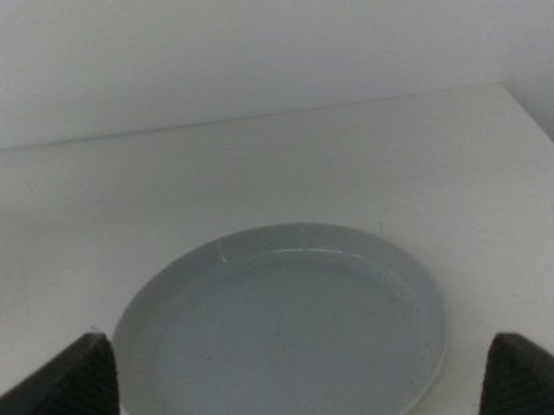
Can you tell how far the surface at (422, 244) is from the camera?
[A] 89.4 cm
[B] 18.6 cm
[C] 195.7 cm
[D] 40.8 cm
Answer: D
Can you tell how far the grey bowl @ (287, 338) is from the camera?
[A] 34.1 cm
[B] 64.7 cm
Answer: A
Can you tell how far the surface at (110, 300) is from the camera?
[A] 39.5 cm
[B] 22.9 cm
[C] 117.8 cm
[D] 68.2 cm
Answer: A
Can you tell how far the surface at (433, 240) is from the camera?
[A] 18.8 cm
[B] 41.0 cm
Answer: B
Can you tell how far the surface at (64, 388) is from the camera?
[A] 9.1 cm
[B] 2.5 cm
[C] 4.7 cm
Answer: A
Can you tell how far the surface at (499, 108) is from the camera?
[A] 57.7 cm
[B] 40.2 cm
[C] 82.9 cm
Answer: A
